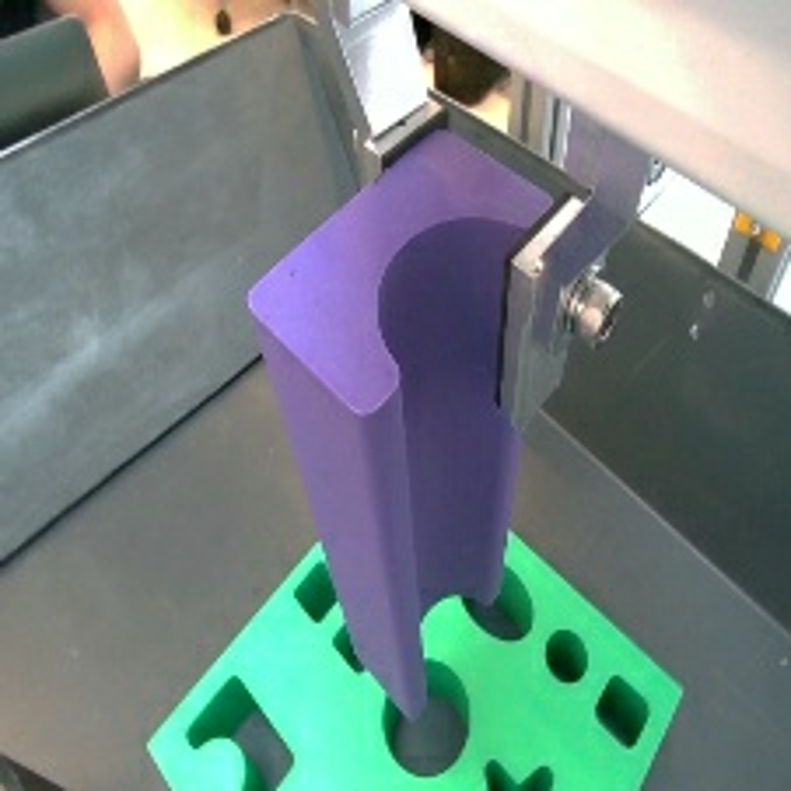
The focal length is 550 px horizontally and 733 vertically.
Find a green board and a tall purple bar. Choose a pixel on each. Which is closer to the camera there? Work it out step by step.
Green board: at (561, 712), depth ≈ 32.5 cm
Tall purple bar: at (379, 334), depth ≈ 10.7 cm
Comparison: 10.7 < 32.5
Answer: tall purple bar
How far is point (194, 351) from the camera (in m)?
0.51
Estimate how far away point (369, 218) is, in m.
0.12
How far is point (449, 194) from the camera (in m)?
0.12
